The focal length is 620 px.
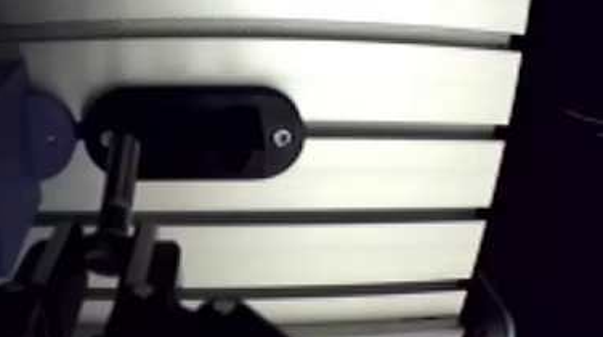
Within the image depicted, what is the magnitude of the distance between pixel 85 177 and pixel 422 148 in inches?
6.82

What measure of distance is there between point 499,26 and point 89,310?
268mm

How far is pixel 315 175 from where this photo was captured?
31.6 cm

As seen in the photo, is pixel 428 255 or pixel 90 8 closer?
pixel 90 8

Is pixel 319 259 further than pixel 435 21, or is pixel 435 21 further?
pixel 319 259

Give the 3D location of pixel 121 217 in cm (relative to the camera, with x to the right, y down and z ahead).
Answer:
(-5.2, 1.4, 17.1)

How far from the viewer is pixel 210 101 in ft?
0.903

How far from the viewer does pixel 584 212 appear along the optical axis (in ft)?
5.319

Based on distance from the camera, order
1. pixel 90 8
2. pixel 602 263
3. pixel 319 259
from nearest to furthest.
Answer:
pixel 90 8 → pixel 319 259 → pixel 602 263

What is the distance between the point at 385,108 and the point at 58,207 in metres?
0.175

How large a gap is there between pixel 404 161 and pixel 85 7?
176 millimetres

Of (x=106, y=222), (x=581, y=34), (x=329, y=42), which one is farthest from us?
(x=581, y=34)

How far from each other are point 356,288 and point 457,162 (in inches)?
3.79

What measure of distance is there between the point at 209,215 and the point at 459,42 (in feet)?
0.519

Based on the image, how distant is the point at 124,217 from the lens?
17.2 cm

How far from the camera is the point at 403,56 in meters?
0.293

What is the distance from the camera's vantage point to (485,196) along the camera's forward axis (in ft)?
1.105

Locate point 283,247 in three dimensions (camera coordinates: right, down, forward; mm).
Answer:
(-10, 43, 332)

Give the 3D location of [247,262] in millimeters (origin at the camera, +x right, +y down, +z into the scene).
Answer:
(-29, 51, 332)

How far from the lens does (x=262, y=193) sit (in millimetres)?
316

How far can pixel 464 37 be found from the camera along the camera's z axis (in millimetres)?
302

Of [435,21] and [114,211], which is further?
[435,21]

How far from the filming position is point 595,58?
141.5 cm
